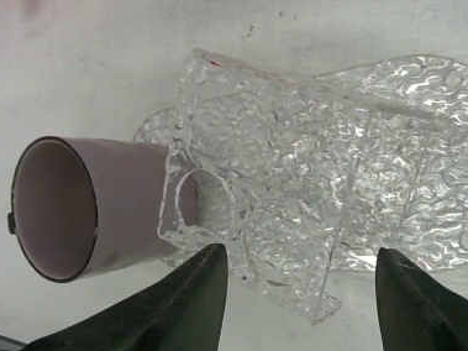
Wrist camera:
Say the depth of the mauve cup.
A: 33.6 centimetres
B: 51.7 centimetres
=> A
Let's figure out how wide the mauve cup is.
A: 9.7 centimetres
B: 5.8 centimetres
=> A
